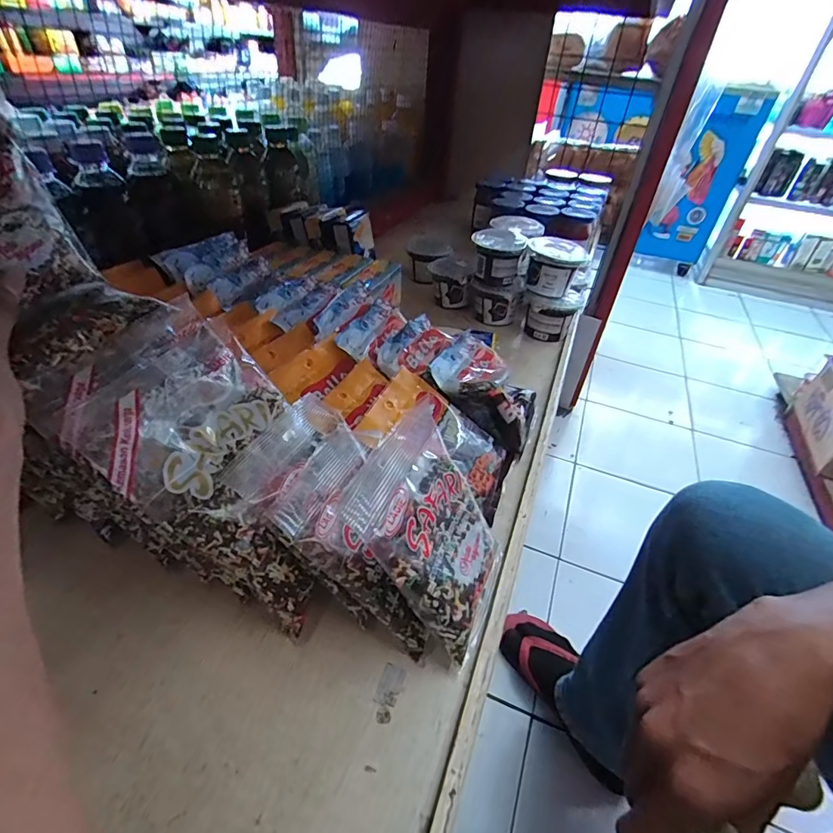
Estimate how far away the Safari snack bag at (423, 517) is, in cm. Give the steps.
Edge pixels: (418, 404), (461, 661)
True span ~ 15.3 cm
Span in pixels = sqrt((461 - 418)**2 + (661 - 404)**2) = 261 px
Focal length ~ 450 px
Distance = focal length * true span / span in pixels = 450 * 15.3 / 261 = 26.4 cm
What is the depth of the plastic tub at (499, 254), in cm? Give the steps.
Edge pixels: (499, 229), (499, 287)
True span ~ 7.4 cm
Span in pixels = 287 - 229 = 58 px
Distance = focal length * true span / span in pixels = 450 * 7.4 / 58 = 57.4 cm
